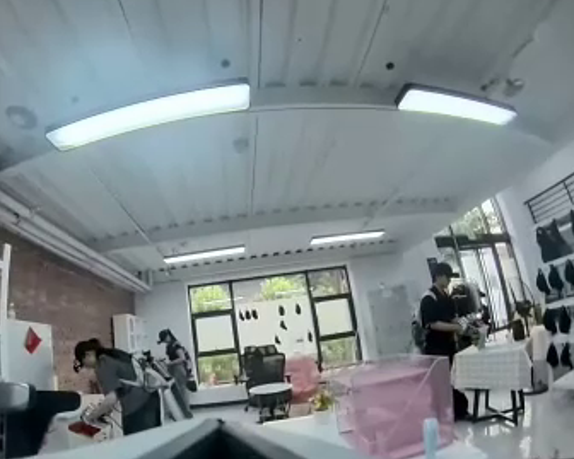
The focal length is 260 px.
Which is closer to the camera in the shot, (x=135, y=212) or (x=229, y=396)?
(x=135, y=212)

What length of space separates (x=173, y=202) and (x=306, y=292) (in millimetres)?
3277

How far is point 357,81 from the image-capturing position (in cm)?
199.2

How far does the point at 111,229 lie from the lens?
118.65 inches

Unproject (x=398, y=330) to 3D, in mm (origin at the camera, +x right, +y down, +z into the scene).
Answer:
(2295, 1876, 4844)

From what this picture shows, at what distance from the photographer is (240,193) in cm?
309.5

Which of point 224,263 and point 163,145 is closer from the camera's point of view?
point 163,145

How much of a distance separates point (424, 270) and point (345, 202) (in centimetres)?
342.5

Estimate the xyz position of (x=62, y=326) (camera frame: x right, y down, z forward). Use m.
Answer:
(-2.620, 1.023, 2.161)

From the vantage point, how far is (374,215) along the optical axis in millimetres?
4027

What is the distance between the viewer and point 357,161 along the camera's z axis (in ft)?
9.783

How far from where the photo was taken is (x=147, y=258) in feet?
13.571

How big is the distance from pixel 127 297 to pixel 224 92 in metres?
4.435

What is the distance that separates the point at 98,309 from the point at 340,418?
382.0 centimetres

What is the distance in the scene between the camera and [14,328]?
40.42 inches

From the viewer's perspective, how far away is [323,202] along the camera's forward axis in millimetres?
3736

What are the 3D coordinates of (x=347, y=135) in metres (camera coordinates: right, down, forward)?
(0.589, -0.905, 2.575)

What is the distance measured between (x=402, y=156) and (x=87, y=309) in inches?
177.56

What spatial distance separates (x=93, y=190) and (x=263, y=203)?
203.5cm

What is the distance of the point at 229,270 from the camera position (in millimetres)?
5066

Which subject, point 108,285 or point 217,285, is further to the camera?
point 217,285

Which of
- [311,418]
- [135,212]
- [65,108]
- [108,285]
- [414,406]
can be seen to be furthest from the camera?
[108,285]

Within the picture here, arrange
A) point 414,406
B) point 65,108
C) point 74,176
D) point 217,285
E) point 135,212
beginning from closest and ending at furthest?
point 414,406
point 65,108
point 74,176
point 135,212
point 217,285
